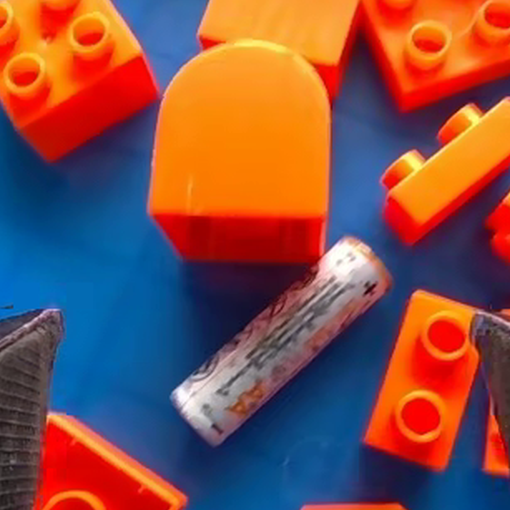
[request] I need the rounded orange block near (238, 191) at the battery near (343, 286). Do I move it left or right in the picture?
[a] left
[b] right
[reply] [b]
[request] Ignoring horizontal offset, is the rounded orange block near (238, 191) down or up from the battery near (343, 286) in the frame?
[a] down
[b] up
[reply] [b]
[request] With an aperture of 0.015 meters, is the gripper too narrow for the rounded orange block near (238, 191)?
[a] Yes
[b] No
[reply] [a]
